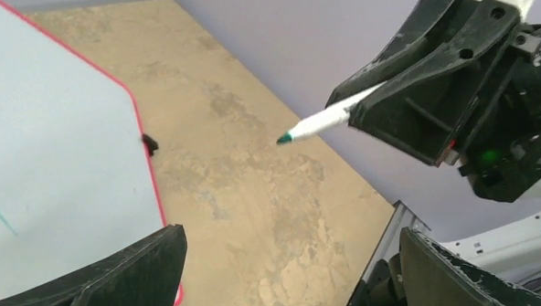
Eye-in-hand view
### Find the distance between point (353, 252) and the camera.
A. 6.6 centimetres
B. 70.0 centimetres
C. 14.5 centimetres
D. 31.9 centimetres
B

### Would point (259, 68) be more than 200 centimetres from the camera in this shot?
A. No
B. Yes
A

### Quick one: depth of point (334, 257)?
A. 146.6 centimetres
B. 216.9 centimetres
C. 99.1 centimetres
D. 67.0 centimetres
D

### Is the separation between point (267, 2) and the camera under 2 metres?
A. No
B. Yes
B

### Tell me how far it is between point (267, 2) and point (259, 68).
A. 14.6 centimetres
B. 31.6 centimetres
A

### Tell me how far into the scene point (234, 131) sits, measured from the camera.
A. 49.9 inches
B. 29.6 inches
B

